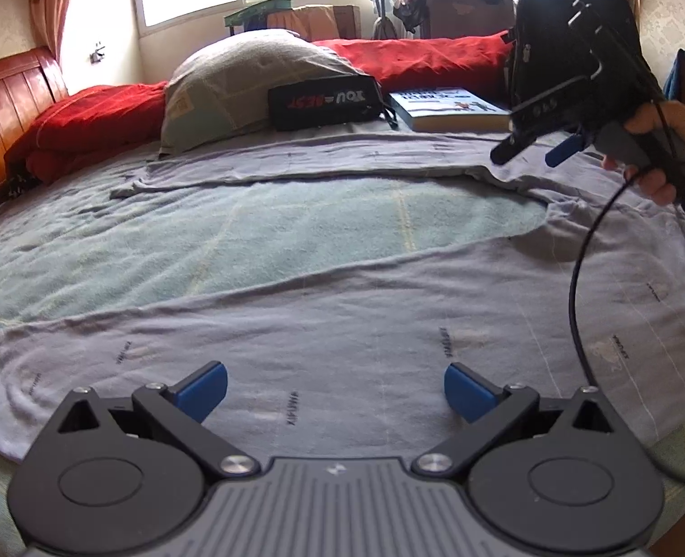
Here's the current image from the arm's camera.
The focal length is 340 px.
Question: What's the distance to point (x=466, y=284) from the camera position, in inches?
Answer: 8

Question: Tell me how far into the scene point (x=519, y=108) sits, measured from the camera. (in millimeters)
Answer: 202

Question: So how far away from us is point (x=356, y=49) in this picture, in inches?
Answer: 32

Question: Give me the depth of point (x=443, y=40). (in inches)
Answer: 34

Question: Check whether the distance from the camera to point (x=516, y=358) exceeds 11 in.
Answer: No.

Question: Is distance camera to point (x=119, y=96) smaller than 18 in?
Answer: No.

